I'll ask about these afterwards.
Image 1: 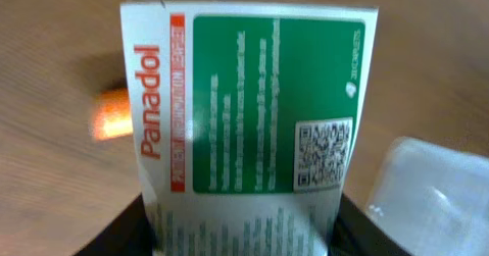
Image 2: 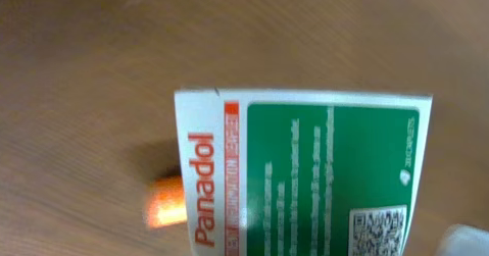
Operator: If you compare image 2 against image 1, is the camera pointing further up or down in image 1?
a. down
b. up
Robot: a
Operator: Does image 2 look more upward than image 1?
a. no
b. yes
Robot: b
